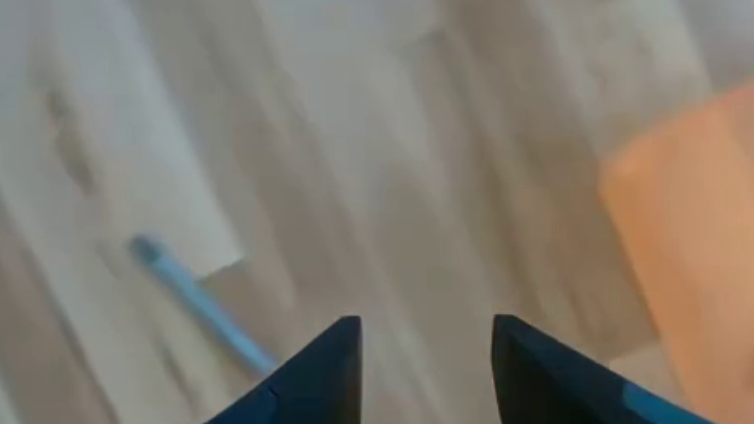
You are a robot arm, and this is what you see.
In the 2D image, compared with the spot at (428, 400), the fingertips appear higher.
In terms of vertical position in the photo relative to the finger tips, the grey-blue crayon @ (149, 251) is further up.
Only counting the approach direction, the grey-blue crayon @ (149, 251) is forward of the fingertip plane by 13 cm.
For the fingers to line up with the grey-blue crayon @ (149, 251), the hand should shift 12 cm to the left.
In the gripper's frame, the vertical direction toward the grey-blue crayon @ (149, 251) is down.
